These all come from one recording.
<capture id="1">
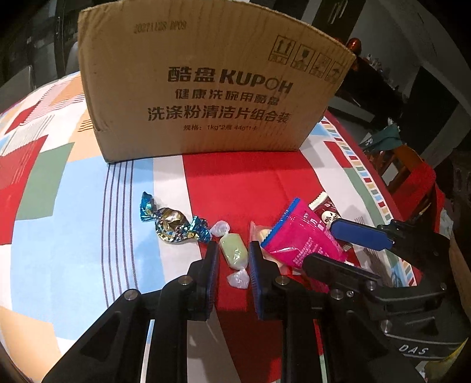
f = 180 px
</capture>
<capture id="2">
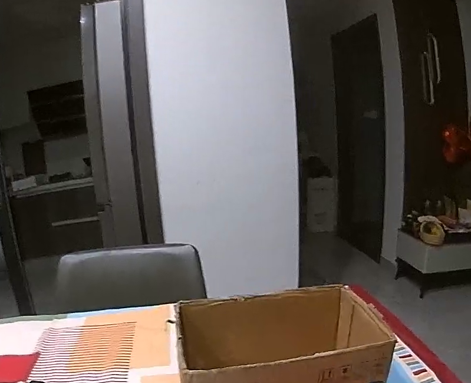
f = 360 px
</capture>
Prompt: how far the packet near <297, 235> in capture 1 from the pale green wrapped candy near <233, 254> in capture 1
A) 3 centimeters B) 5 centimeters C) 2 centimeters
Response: B

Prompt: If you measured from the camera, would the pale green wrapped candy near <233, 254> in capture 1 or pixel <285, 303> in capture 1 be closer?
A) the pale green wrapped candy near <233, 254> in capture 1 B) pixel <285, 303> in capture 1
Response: B

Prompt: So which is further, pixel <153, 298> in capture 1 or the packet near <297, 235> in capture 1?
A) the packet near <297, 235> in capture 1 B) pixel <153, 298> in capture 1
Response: A

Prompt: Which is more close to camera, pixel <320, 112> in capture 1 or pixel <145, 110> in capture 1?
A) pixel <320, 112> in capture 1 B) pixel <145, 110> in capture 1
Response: B

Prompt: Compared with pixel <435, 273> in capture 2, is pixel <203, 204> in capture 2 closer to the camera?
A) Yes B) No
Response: A

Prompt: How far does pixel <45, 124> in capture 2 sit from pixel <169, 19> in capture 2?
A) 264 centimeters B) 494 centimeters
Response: A

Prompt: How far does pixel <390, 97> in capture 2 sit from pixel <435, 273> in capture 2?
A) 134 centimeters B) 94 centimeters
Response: A

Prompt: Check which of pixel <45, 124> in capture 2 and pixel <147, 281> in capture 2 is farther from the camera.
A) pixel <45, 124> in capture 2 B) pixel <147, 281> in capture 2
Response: A

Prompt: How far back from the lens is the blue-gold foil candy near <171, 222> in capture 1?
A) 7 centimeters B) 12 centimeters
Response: B

